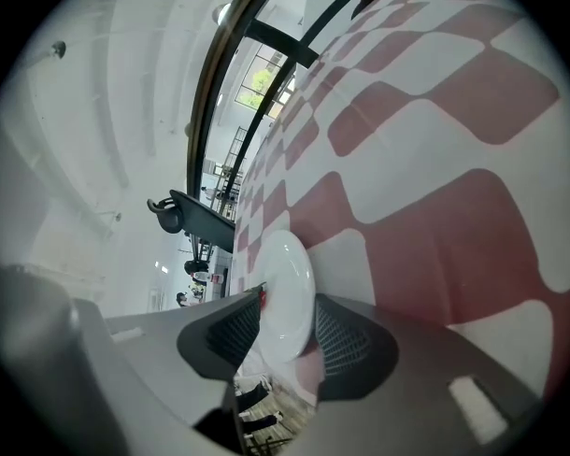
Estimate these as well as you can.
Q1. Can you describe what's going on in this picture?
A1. A gripper with two dark, ridged fingertips is over a table with a red and white checkered covering, and a round white plate lies near the fingertips. The view is tilted and curved by a wide-angle lens. Behind the table is a bright room with white walls, a window and some office-like furniture.

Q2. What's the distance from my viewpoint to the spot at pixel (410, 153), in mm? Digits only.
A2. 69

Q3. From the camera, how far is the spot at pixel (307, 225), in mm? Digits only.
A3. 155

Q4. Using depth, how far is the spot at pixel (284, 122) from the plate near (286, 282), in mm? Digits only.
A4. 383

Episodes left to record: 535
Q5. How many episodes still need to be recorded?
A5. 535 episodes

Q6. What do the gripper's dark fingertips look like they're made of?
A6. They look like black rubber or a similar soft plastic.

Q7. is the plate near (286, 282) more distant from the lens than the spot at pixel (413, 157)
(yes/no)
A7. yes

